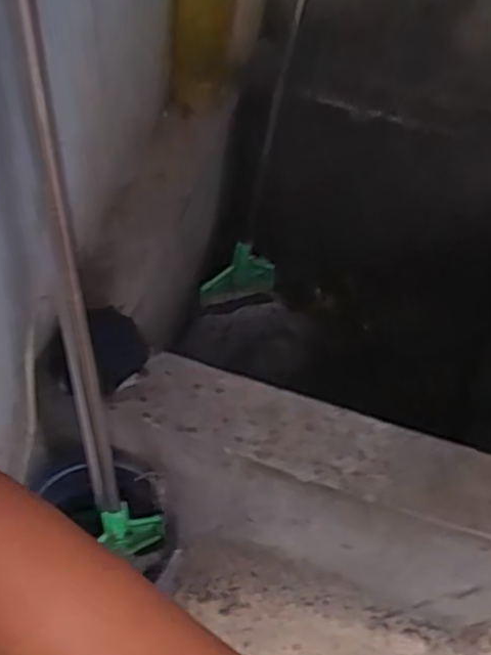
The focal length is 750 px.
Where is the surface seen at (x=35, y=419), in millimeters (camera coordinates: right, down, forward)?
(-333, 145, 1145)

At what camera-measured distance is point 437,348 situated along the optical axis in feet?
5.452

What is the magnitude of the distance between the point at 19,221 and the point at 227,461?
0.455 meters

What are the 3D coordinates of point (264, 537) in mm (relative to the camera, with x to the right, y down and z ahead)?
(33, 391, 1356)

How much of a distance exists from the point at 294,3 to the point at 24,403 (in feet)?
2.643

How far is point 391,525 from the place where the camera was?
1.123m

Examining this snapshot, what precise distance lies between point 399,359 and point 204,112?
0.660 m

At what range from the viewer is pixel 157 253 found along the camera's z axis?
125.9cm

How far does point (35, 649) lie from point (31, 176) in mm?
708

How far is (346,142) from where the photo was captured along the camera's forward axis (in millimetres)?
1610

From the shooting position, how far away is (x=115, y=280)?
1.277 meters

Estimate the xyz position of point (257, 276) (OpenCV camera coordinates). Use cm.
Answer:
(1.6, -9.9, 170.4)

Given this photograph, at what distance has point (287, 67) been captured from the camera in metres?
1.513

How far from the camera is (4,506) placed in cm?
33.9

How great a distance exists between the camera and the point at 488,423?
1.567 meters

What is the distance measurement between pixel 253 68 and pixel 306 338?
581mm

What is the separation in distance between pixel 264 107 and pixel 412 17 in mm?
296

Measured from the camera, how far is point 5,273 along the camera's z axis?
1040 mm
